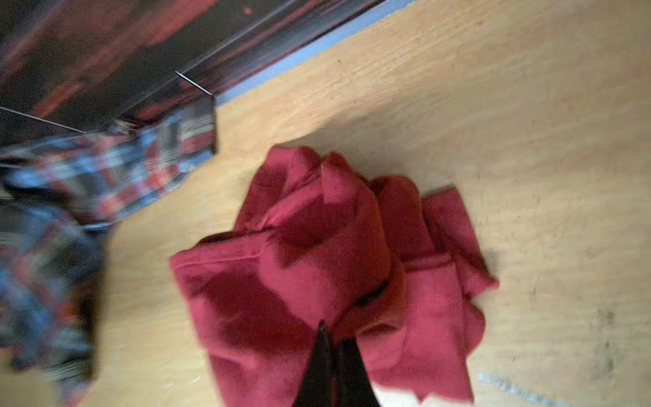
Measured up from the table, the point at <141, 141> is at 17 millimetres.
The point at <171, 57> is 60 millimetres above the table.
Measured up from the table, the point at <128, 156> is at 21 millimetres.
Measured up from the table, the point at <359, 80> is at 0 millimetres.
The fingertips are 124 millimetres off the table.
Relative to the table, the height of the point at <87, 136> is 42 millimetres.
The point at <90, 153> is 40 millimetres above the table.
